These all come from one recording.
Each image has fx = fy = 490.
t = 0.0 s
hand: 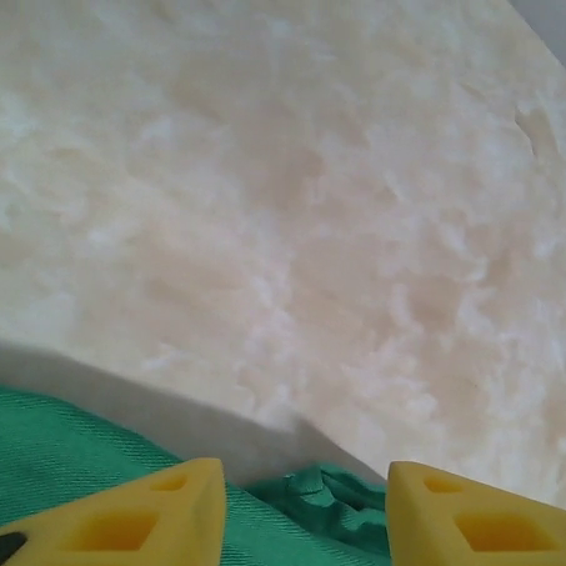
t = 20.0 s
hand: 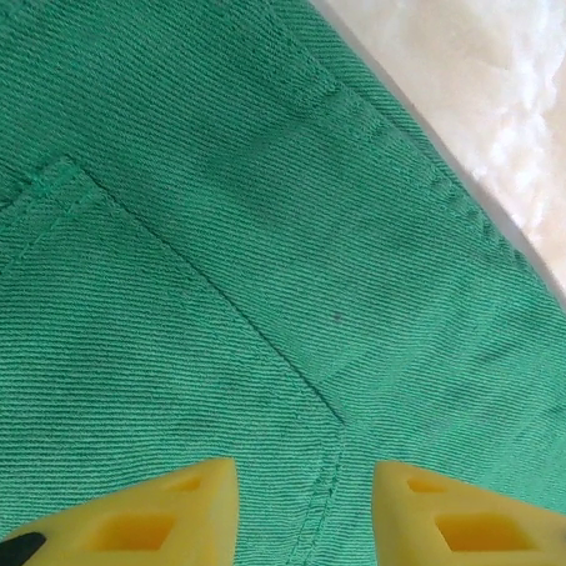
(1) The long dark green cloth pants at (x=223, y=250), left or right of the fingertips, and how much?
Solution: left: 2.4 centimetres
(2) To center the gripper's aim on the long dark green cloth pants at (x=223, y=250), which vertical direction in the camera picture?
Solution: up
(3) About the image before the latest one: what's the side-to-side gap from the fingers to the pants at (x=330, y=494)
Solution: right: 1.2 centimetres
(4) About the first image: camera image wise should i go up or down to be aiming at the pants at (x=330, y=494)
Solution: down
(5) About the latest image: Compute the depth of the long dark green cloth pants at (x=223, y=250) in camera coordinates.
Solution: 14.3 centimetres
